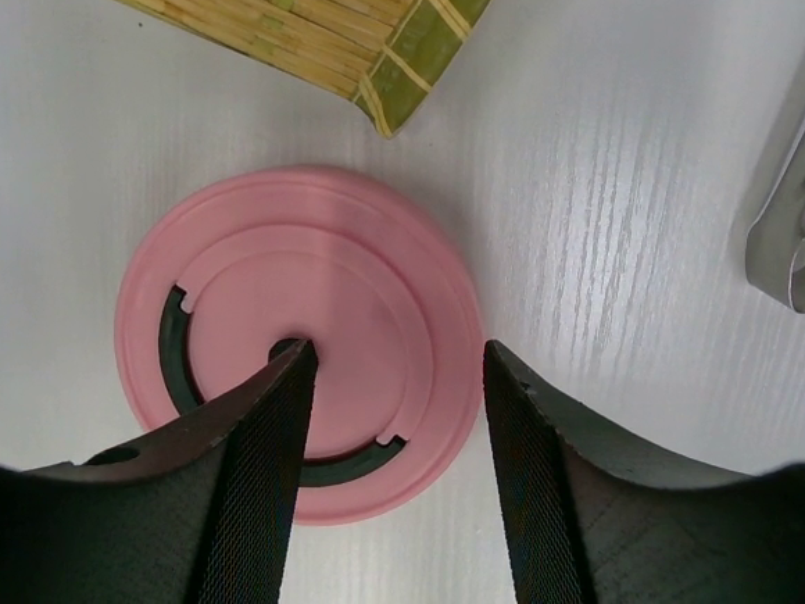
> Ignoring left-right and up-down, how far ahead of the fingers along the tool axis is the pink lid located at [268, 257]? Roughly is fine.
22 millimetres.
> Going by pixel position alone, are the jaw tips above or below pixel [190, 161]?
Below.
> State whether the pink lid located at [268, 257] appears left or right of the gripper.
Left.
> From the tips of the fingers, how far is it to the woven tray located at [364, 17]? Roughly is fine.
87 millimetres.
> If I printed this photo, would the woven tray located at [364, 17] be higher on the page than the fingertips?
Yes.
